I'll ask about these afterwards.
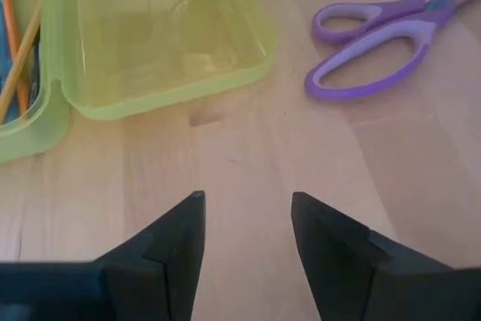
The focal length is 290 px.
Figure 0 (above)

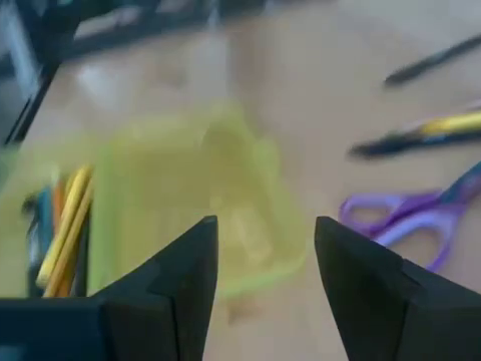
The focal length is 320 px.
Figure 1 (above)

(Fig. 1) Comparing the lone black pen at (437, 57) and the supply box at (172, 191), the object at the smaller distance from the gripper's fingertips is the supply box.
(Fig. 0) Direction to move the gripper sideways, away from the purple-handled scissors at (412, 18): left.
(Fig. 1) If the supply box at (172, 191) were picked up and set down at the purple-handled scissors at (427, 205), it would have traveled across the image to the right.
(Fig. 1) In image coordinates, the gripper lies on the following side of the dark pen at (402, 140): left.
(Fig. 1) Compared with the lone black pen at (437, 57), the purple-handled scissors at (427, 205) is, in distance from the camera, closer.
